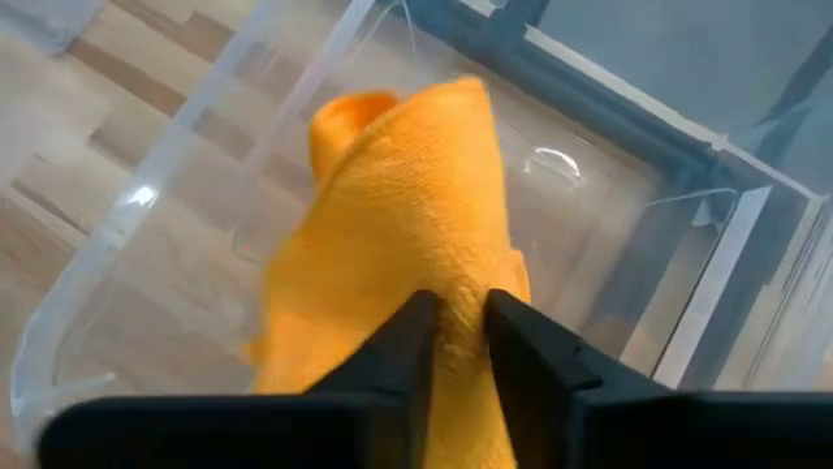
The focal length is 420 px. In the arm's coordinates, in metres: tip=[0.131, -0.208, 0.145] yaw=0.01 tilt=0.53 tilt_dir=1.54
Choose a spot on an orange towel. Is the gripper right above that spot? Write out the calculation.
Orange towel: at (405, 196)
Spot straight below the gripper: (465, 307)
Offset right in the picture ≈ -0.016 m
Offset up in the picture ≈ 0.029 m
Picture right, in the arm's axes = (cos(yaw), sin(yaw)) = (cos(0.01), sin(0.01)) = (1.000, 0.010)
Picture up, in the arm's axes = (-sin(yaw), cos(yaw)) = (-0.010, 1.000)
Move = offset right × picture right + offset up × picture up = -0.016 × (1.000, 0.010) + 0.029 × (-0.010, 1.000) = (-0.016, 0.029) m
New position = tip + move = (0.131, -0.208) + (-0.016, 0.029) = (0.115, -0.179) m
Distance to move = √((-0.016)² + 0.029²) = 0.033 m
Lined up (within 0.02 m)? 0.033 ≥ 0.02, so no
